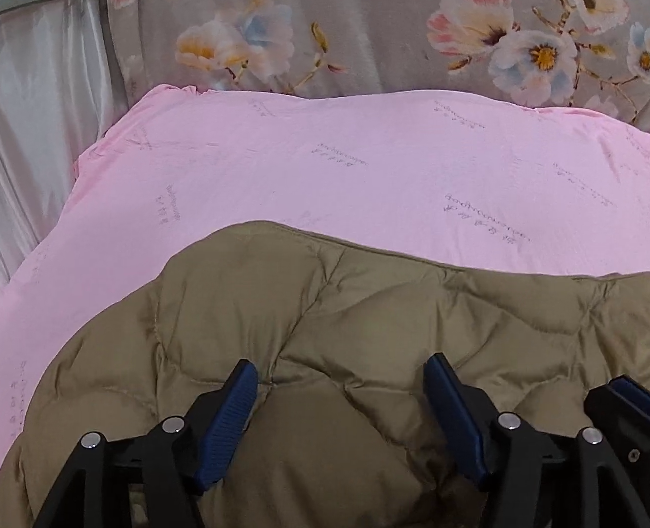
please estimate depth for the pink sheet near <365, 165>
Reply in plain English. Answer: The estimated depth of the pink sheet near <365, 165> from the camera is 36.2 centimeters.
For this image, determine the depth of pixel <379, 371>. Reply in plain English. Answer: The z-distance from the camera to pixel <379, 371> is 10.6 centimeters.
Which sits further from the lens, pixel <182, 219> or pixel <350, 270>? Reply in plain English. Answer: Of pixel <350, 270> and pixel <182, 219>, the more distant from the viewpoint is pixel <182, 219>.
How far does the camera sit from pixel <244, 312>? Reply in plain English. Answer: The distance from the camera to pixel <244, 312> is 12.5 centimeters.
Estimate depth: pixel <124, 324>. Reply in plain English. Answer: From the lens, pixel <124, 324> is about 11.8 centimeters away.
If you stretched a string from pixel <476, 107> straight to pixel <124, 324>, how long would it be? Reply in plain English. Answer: Pixel <476, 107> and pixel <124, 324> are 60.3 centimeters apart.
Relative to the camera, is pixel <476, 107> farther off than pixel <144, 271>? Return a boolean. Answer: true
